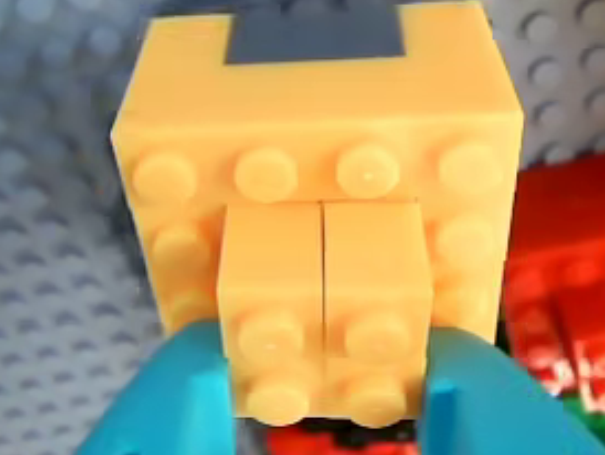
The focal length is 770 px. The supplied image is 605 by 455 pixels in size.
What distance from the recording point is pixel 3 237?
0.427 feet

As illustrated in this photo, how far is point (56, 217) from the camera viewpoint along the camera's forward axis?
0.129 metres

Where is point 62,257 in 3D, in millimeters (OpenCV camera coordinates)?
(-41, 5, 134)

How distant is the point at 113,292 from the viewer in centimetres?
14.0

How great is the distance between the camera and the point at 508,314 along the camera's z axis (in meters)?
0.113

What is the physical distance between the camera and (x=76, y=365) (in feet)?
0.496

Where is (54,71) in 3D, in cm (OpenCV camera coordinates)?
(-3.6, -2.3, 11.1)

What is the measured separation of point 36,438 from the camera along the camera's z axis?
165mm

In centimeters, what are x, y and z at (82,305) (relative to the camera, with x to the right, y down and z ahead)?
(-4.0, 1.4, 14.2)

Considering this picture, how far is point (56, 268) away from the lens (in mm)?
136

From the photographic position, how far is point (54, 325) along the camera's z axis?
145 mm

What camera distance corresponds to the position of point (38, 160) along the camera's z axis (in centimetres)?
12.1
